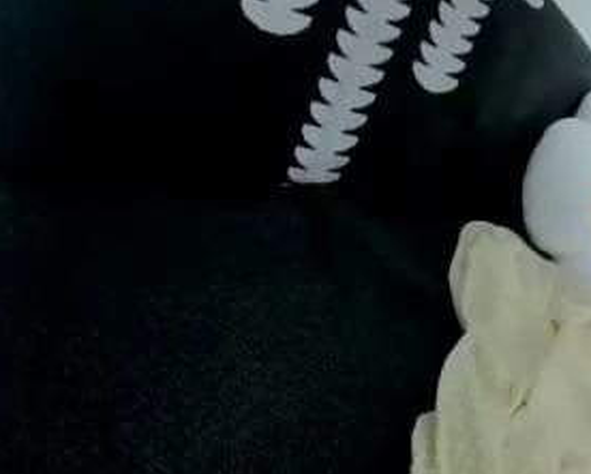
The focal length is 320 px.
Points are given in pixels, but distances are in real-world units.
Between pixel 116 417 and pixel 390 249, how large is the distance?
0.216 meters

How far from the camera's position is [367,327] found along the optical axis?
0.196 meters

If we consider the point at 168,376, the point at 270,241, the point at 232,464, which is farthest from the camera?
the point at 270,241

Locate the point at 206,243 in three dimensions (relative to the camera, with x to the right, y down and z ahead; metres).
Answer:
(-0.055, 0.003, 0.215)

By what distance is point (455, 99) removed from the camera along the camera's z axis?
0.894 ft

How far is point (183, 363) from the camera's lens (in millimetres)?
153

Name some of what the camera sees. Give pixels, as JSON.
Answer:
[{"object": "cream cloth", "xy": [549, 389]}]

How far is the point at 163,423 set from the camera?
0.129 meters

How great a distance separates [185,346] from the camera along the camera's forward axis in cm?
16.1

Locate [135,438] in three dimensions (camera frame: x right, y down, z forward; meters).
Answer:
(-0.073, 0.077, 0.122)

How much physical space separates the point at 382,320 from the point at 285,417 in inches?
3.70

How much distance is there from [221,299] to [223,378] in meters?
0.048

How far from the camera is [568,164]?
275 millimetres

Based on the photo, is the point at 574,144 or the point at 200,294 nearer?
the point at 200,294

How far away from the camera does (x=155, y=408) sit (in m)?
0.134

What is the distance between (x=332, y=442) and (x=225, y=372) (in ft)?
0.207

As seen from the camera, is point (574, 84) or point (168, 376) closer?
point (168, 376)

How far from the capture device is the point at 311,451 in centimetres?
13.1
